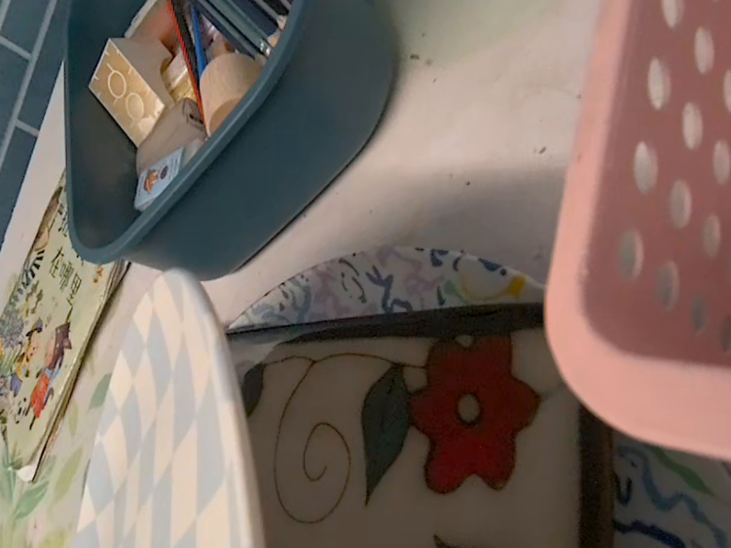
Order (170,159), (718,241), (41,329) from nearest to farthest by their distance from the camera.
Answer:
(718,241) < (170,159) < (41,329)

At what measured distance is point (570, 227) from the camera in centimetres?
11.7

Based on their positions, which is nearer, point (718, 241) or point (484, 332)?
point (718, 241)

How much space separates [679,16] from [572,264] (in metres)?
0.053

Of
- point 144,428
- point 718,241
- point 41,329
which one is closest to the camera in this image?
point 718,241

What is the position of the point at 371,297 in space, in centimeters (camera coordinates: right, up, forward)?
(0.0, -0.8, 22.1)

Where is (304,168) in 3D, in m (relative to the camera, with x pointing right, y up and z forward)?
(-0.027, 0.039, 0.267)

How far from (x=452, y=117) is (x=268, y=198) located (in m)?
0.077

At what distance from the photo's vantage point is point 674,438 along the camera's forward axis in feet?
0.314

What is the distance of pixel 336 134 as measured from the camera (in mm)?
263

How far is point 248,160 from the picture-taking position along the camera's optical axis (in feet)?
0.810

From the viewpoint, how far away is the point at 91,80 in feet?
1.146

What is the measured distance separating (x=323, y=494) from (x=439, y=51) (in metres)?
0.168

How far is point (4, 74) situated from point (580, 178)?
2.107 ft

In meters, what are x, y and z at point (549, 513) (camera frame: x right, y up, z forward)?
(0.043, -0.055, 0.169)

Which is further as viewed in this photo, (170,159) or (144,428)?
(170,159)

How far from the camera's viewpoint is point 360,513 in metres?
0.178

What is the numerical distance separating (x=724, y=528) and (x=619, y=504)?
2.0cm

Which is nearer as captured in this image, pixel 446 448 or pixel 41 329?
pixel 446 448

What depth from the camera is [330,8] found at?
0.235 meters

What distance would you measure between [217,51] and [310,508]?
0.231 metres

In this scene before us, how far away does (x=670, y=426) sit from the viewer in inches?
3.79

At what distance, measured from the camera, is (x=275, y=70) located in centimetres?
22.1
